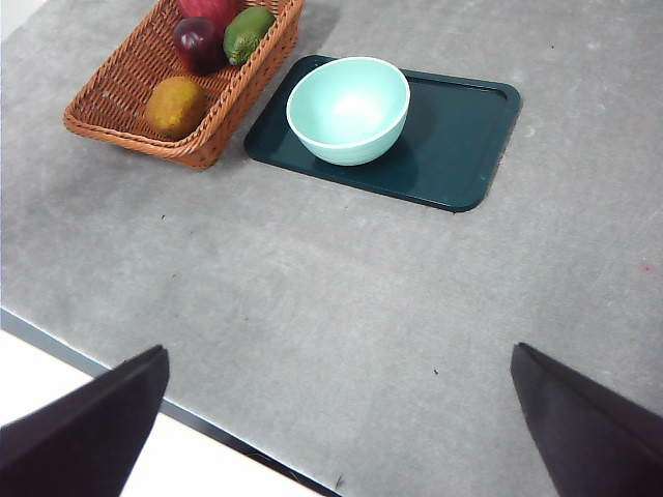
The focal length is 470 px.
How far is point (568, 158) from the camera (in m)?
0.437
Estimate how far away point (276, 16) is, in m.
0.594
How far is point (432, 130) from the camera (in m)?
0.482
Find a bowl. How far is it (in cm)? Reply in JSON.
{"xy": [346, 109], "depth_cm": 49.6}
